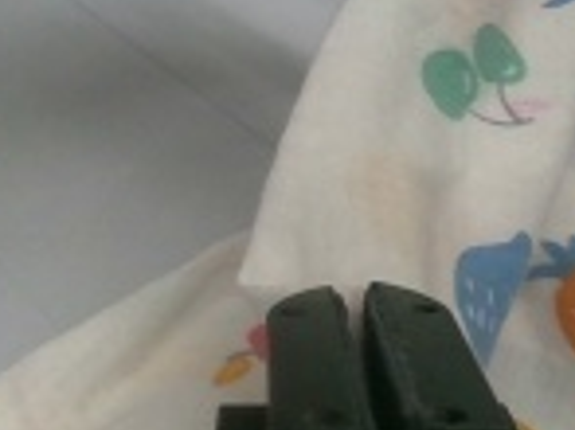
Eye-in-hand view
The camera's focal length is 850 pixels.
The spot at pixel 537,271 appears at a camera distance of 22.6 cm.
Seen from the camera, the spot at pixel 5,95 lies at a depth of 28.8 cm.
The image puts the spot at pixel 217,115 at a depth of 28.7 cm.
